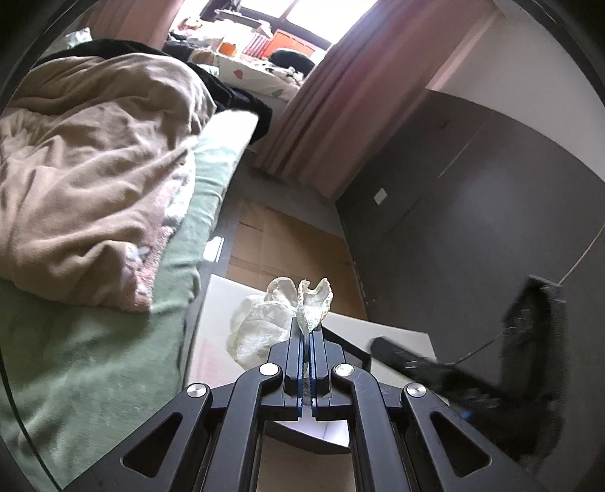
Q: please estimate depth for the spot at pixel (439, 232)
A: approximately 0.869 meters
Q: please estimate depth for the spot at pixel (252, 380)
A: approximately 0.072 meters
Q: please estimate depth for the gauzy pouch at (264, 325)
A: approximately 0.120 meters
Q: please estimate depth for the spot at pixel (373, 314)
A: approximately 1.069 meters
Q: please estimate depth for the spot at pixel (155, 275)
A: approximately 0.227 meters
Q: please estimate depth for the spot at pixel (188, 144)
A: approximately 0.369 meters
